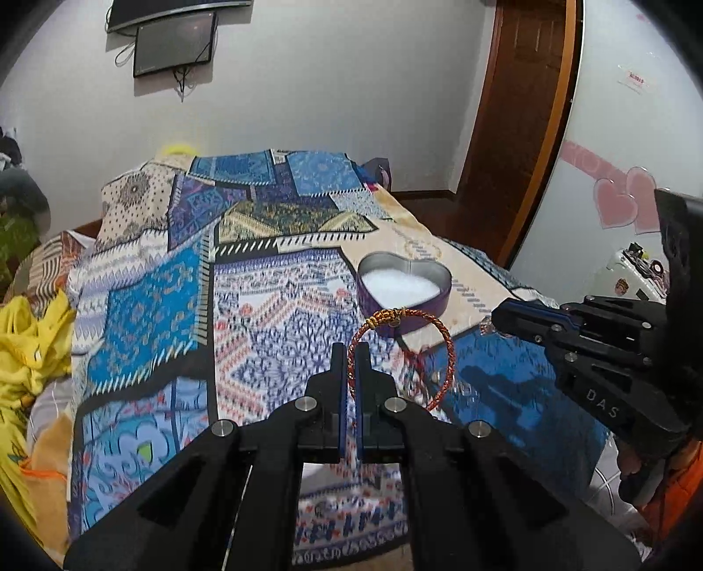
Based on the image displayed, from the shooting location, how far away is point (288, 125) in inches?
49.53

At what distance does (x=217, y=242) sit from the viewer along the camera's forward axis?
324 millimetres

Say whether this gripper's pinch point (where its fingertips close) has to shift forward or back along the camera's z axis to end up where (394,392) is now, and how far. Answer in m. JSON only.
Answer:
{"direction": "back", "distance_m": 0.042}

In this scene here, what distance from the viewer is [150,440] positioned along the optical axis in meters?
0.119

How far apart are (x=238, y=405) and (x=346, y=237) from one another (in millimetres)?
273

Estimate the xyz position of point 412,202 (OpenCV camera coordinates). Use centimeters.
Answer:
(47.0, -63.3, 201.4)

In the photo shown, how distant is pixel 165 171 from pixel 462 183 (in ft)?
6.981

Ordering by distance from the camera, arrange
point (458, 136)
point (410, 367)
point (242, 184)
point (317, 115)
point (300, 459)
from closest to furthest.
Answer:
point (300, 459) < point (410, 367) < point (242, 184) < point (317, 115) < point (458, 136)

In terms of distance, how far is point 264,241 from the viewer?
1.117 feet

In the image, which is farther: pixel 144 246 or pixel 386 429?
pixel 144 246

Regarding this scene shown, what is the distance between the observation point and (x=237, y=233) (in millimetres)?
341

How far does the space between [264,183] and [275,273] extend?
48.7 cm

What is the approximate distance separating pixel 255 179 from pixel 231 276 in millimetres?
504

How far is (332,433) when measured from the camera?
7.0cm

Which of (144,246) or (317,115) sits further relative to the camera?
(317,115)

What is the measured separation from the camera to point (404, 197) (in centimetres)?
200.9

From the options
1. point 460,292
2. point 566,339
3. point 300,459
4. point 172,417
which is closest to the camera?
point 300,459

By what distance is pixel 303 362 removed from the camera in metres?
0.221

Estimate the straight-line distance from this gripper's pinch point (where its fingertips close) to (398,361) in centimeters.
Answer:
10.9

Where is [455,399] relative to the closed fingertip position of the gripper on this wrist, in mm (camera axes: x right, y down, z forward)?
(84, 59, 63)

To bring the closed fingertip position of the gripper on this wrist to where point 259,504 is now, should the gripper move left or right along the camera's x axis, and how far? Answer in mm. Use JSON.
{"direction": "left", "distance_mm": 20}

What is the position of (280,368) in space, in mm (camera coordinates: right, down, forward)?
(-60, 71, 214)

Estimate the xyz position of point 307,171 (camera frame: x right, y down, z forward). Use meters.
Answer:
(-0.129, -0.320, 0.725)

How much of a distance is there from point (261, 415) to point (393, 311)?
4.46 inches

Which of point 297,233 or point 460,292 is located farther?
point 297,233

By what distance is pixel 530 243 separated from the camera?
1071mm

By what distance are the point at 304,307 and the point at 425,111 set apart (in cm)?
185.8
